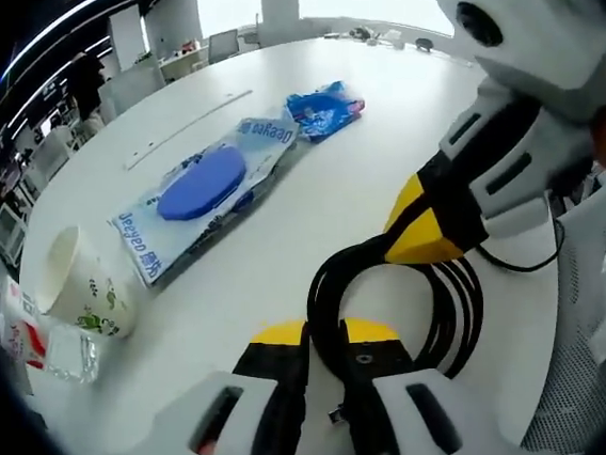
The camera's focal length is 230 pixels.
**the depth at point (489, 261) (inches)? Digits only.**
5.6

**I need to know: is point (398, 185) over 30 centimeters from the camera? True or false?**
False.

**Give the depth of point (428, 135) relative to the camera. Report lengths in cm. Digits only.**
25.7

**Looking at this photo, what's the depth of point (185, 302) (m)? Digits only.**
0.149

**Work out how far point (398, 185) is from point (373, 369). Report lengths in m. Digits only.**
0.179

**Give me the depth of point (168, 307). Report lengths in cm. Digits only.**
14.7

